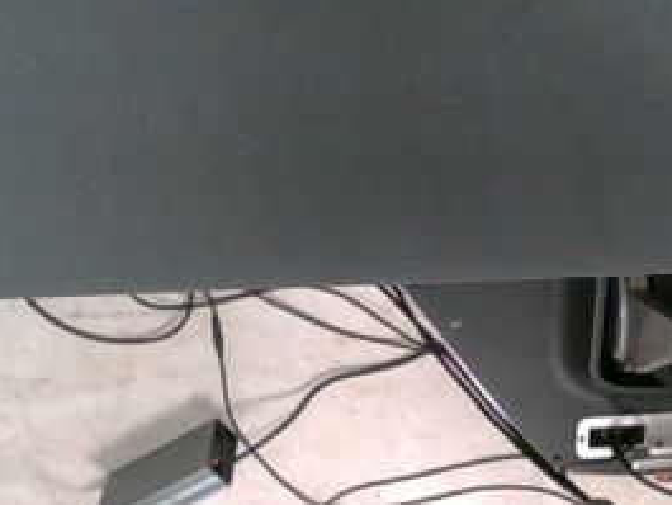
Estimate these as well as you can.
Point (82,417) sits 4.8 ft from the camera.
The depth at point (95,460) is 5.0 ft.
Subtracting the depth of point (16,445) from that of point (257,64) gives -4.3 ft.
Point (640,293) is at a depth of 2.6 ft.
